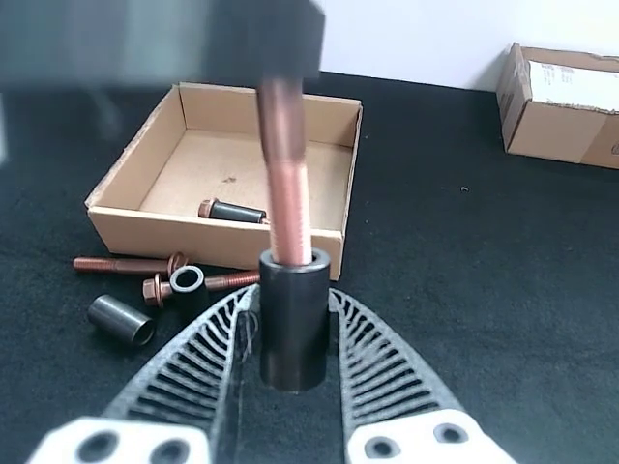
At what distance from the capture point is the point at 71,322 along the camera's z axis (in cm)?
25.2

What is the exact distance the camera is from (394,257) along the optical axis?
29.4 cm

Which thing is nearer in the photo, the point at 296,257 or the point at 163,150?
the point at 296,257

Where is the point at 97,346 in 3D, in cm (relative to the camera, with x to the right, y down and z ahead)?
(-12.3, 6.3, 24.2)

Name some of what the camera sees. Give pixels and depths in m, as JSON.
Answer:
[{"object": "sleeve", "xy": [295, 330], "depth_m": 0.117}]

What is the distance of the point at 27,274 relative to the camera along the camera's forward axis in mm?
275

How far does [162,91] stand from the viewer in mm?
433

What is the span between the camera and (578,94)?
1.205 ft

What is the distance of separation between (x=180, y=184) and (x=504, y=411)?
26.5cm

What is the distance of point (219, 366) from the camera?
9.7 cm

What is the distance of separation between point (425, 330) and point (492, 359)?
39 millimetres

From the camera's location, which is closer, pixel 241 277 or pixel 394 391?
pixel 394 391

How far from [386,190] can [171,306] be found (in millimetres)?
180

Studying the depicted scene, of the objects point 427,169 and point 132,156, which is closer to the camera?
point 132,156

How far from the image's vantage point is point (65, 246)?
0.292 m

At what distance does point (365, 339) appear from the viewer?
10.7cm

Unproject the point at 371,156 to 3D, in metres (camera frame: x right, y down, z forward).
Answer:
(0.045, -0.065, 0.372)

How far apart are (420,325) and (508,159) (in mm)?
196
